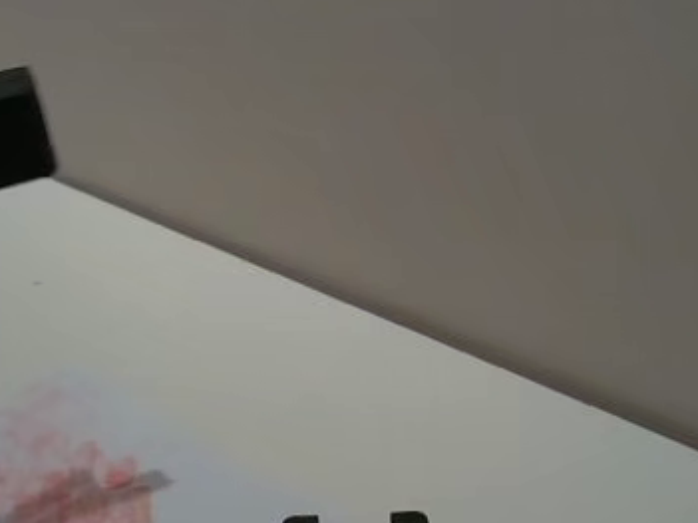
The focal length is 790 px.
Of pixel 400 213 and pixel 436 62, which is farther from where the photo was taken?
pixel 400 213

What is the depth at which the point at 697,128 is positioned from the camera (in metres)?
0.295

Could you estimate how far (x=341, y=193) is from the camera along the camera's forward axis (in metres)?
0.415

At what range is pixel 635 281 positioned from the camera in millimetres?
338

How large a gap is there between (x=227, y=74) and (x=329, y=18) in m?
0.079

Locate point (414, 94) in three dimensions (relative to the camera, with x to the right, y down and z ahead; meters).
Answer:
(0.029, -0.074, 0.360)

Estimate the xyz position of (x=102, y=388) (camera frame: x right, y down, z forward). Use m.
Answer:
(-0.120, 0.062, 0.374)

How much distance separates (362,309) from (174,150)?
15.0 centimetres

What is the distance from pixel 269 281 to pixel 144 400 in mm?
108

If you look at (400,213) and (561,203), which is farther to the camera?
(400,213)

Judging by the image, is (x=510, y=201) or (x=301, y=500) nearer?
(x=301, y=500)

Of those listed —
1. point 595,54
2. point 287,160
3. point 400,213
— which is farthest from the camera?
point 287,160

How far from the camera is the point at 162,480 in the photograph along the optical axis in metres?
0.329

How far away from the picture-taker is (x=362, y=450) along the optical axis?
13.64 inches

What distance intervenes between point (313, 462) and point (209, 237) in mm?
197

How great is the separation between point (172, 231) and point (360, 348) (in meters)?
0.156

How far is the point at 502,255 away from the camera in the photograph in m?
0.373

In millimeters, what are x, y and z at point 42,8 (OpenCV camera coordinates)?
(-185, -152, 482)

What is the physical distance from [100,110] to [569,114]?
303 millimetres

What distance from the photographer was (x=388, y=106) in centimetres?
37.3

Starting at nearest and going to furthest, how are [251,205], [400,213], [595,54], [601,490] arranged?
[595,54], [601,490], [400,213], [251,205]

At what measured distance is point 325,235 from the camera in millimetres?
435

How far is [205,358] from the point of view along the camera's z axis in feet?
1.292
